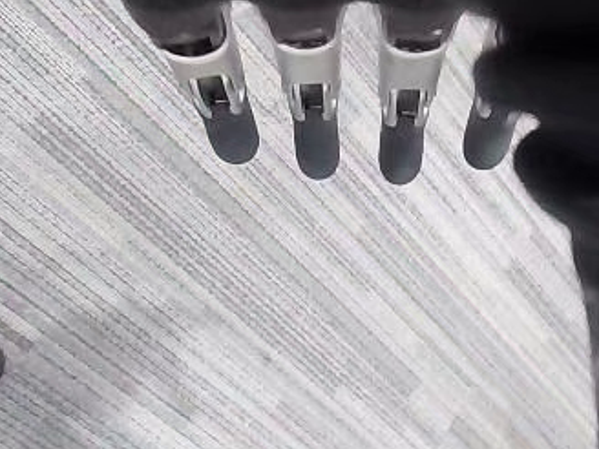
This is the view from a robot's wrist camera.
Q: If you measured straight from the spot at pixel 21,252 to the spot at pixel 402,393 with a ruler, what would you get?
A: About 442mm.
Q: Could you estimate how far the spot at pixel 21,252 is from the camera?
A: About 557mm.
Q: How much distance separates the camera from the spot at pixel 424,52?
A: About 127mm.
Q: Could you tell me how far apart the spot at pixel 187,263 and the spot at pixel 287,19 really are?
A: About 512mm.
